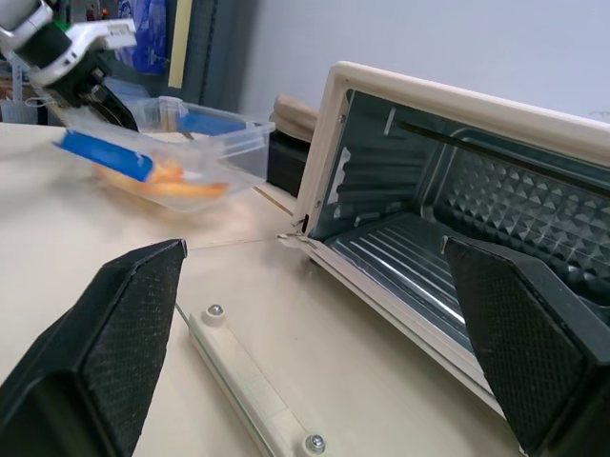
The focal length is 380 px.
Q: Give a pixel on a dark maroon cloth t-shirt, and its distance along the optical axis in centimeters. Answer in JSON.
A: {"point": null, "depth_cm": null}
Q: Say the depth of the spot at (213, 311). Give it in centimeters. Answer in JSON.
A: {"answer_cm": 26.1}
